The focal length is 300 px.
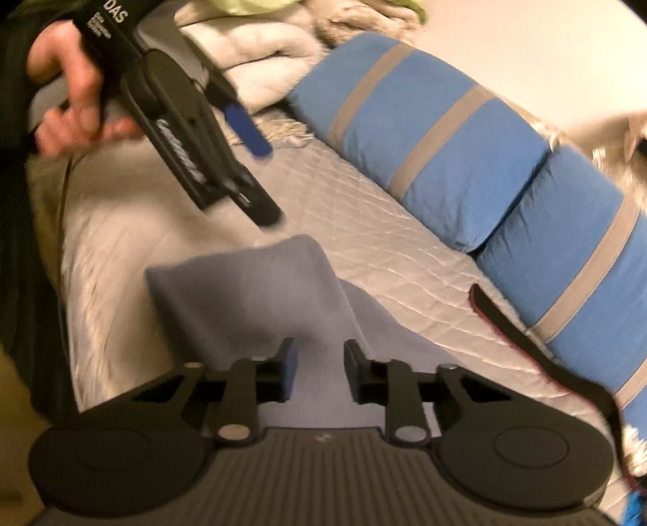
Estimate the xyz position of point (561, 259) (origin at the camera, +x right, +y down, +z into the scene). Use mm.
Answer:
(398, -25, 381)

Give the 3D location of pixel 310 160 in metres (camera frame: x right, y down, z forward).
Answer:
(-0.022, -0.234, 0.592)

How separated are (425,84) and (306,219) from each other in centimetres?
40.7

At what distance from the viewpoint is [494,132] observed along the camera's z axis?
1.491 ft

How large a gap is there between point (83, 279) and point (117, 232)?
0.066 metres

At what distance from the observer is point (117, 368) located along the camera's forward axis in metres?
0.177

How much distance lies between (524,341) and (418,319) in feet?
0.693

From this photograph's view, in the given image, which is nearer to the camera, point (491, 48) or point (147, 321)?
point (147, 321)

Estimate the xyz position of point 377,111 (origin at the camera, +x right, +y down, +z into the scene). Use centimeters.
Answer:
(11.9, -34.1, 55.9)

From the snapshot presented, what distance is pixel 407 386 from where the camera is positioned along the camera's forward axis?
0.077 m

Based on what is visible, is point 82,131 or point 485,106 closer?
point 82,131

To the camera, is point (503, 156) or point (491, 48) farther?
point (491, 48)

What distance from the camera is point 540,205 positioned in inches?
15.98

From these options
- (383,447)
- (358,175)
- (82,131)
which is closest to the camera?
(383,447)

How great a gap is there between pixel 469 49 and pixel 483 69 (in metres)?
0.095

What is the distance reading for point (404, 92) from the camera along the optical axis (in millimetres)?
528

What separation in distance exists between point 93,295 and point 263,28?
638 millimetres

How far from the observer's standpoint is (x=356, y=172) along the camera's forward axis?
62.0cm

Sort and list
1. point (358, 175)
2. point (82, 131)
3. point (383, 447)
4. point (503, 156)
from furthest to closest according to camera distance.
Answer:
point (358, 175), point (503, 156), point (82, 131), point (383, 447)

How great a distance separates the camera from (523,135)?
0.436 m

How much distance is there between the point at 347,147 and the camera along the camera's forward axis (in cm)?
62.8

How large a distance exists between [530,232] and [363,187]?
0.333m

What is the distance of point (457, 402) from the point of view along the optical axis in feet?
0.211
